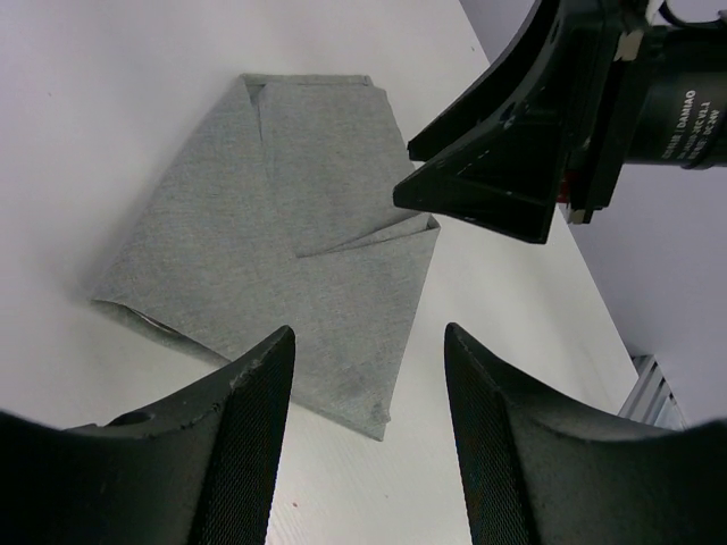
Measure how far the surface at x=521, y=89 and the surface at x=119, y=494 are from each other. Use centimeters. About 19cm.
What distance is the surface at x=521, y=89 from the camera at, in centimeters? About 18cm.
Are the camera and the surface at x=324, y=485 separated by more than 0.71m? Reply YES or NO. NO.
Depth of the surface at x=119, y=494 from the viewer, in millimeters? About 52mm.
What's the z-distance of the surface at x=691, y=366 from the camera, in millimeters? About 700mm.
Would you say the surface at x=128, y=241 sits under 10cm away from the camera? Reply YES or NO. NO.
